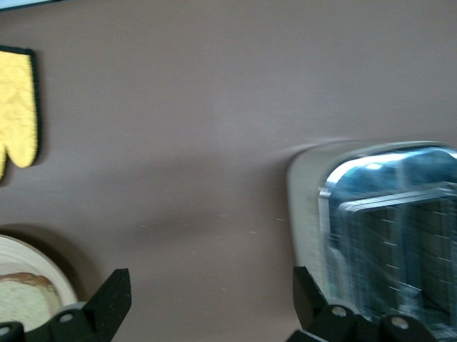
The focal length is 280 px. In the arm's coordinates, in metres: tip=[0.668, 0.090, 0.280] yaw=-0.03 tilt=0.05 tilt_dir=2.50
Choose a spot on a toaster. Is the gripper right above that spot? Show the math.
Toaster: at (385, 234)
Going straight down, the gripper lands at: (228, 193)
Error right in the image ~ 0.167 m
Error up in the image ~ -0.017 m
Image right, in the arm's axes = (cos(yaw), sin(yaw)) = (cos(-0.03), sin(-0.03)) = (1.000, -0.030)
Image up, in the arm's axes = (-sin(yaw), cos(yaw)) = (0.030, 1.000)
Move = error right * image right + error up * image up = 0.167 * (1.000, -0.030) + (-0.017) * (0.030, 1.000) = (0.166, -0.022) m
Goal = tip + move = (0.668, 0.090) + (0.166, -0.022) = (0.834, 0.068) m
Distance to move = sqrt(0.166**2 + (-0.022)**2) = 0.167 m
Lined up (within 0.02 m)? 0.167 >= 0.02, so no
